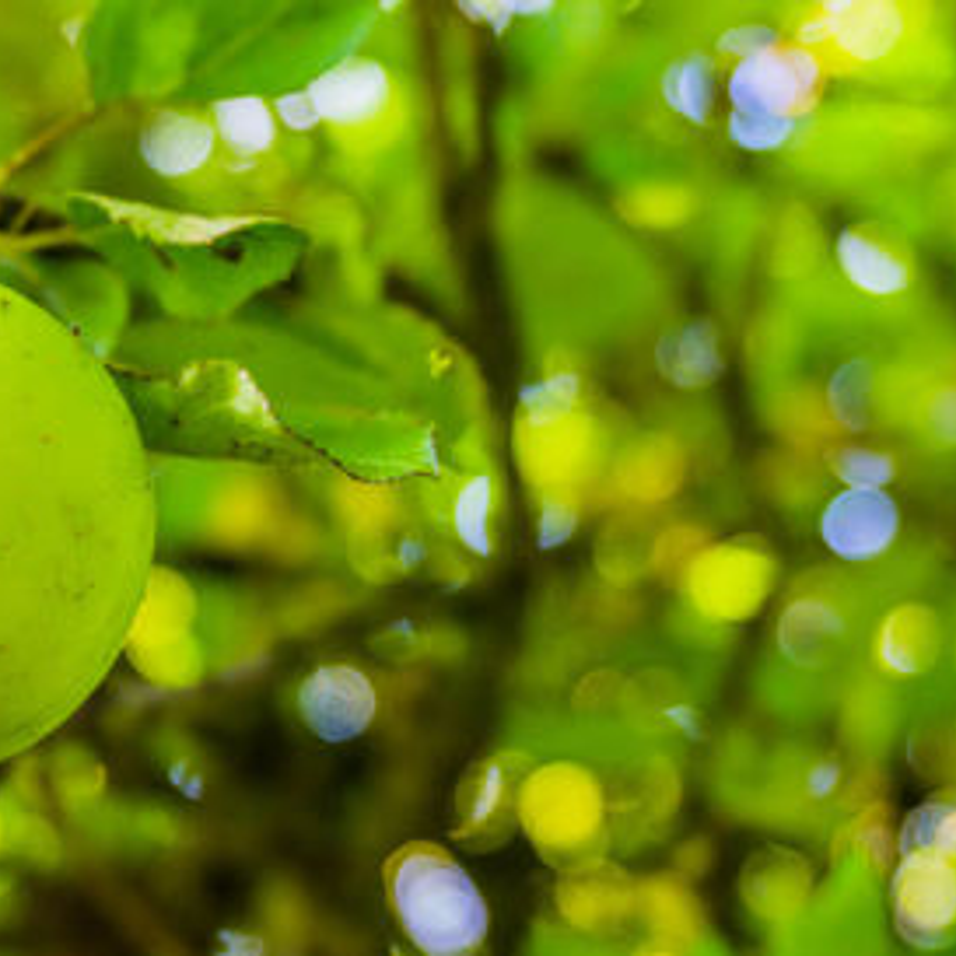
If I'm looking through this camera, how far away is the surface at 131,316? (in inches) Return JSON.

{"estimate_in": 14.7}

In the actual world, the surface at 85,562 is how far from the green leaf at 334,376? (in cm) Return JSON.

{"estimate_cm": 7.9}

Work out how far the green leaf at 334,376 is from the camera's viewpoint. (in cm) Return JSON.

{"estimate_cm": 36.6}

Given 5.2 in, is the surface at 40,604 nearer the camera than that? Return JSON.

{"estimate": false}

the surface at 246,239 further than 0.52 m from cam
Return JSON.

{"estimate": false}

